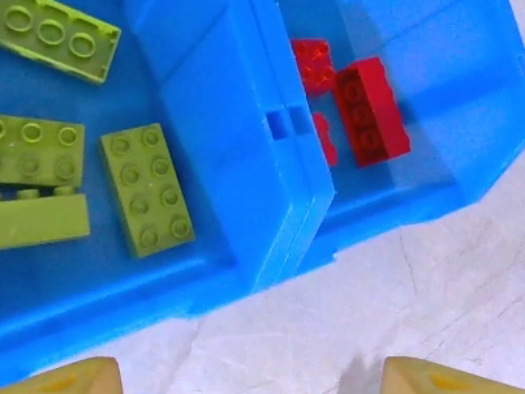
Could the gripper sweep through the whole left half of the photo and hit the red lego at (368, 108)? Answer: No
Seen from the camera, is the motion left or right when the hand shifts sideways from where the red lego at (368, 108) is to where the lime green lego at (24, 21) is? Answer: Left
